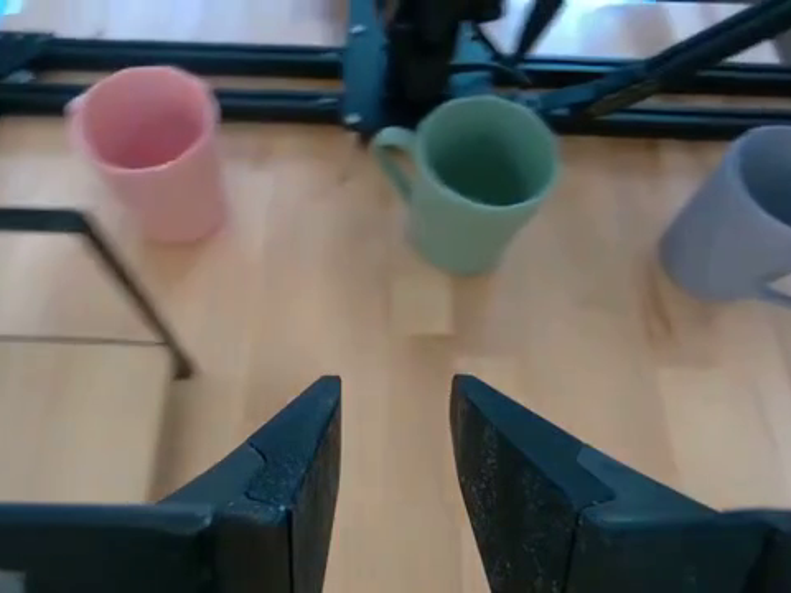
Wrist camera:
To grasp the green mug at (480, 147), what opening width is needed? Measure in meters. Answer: 0.099 m wide.
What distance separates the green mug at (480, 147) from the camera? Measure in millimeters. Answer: 369 mm or so.
